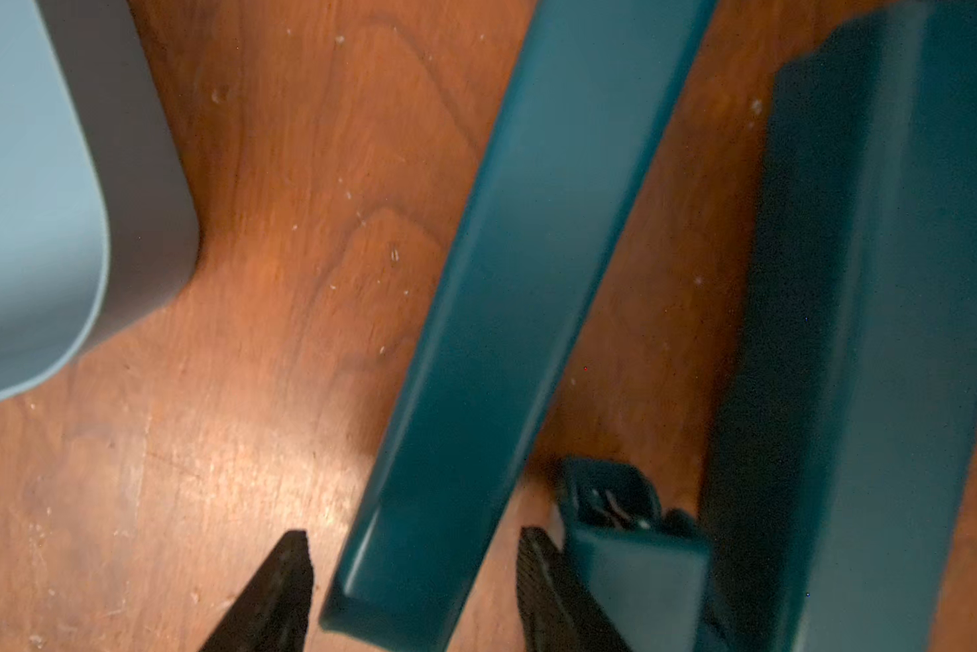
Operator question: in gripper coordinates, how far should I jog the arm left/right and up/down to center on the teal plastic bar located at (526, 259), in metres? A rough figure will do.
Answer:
0.02 to the right, 0.06 up
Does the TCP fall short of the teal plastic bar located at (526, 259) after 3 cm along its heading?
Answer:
Nope.
